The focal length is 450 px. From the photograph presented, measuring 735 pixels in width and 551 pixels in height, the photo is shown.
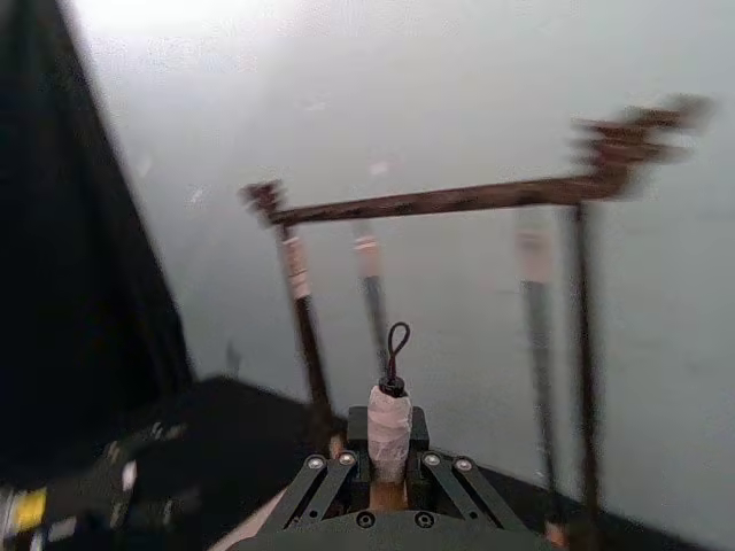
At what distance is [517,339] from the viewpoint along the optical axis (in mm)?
452

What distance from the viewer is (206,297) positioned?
89.3cm

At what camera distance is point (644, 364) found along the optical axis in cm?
37.6

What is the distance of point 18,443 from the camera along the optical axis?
859 mm

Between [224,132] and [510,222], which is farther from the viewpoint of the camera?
[224,132]

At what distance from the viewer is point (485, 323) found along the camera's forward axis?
472mm

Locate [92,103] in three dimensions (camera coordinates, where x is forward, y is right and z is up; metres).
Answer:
(0.904, -0.550, 0.348)

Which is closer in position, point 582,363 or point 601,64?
point 582,363

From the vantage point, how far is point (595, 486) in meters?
0.260

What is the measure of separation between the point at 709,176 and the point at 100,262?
101.5cm

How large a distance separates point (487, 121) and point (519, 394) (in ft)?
0.906

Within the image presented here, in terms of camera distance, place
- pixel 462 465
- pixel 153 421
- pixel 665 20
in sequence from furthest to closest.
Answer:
pixel 153 421 → pixel 665 20 → pixel 462 465

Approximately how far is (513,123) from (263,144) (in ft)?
1.180

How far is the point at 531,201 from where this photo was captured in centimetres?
23.6

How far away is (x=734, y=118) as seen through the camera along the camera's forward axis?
0.290 m

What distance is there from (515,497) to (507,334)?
6.86 inches

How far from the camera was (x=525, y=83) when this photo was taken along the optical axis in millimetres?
369

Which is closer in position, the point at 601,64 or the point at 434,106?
the point at 601,64

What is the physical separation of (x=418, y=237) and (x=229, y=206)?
0.371 meters

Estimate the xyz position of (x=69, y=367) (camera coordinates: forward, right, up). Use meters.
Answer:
(0.912, -0.601, -0.187)

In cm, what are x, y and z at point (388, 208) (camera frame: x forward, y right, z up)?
(29.5, 1.6, 4.4)

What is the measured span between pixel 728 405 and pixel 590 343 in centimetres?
20.2

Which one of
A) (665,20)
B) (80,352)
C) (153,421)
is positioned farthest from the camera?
(80,352)
